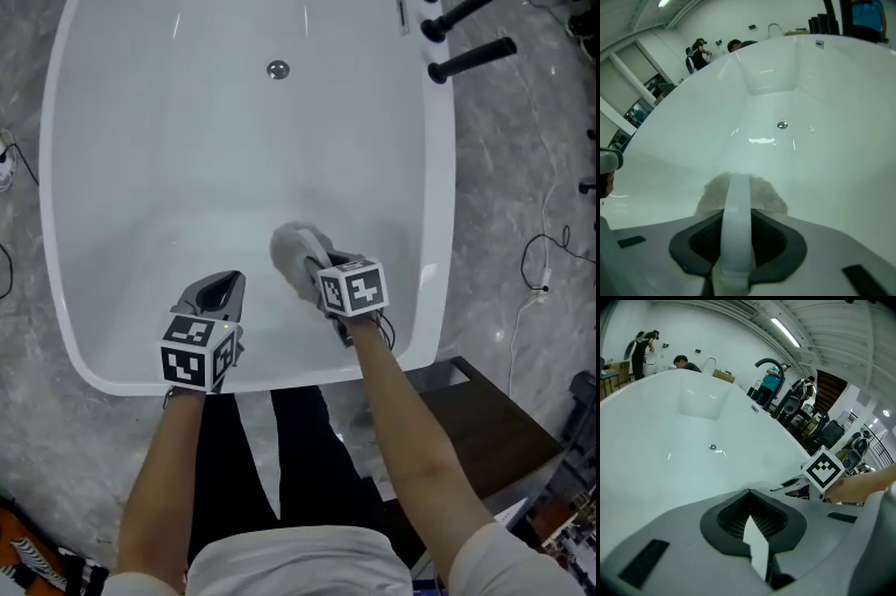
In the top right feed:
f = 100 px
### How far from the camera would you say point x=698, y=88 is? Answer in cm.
52.0 centimetres

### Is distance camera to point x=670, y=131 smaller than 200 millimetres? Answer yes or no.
No

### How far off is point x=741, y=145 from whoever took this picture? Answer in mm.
636 millimetres

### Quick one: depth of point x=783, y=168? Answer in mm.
455 millimetres

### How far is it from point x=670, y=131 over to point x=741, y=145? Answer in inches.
15.9 inches

